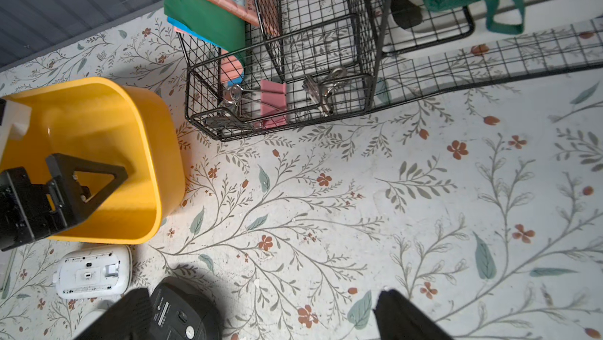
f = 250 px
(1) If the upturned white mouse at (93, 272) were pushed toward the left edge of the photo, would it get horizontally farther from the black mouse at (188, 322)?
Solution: yes
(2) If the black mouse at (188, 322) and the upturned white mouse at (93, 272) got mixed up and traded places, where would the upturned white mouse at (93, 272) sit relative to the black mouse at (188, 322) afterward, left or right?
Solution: right
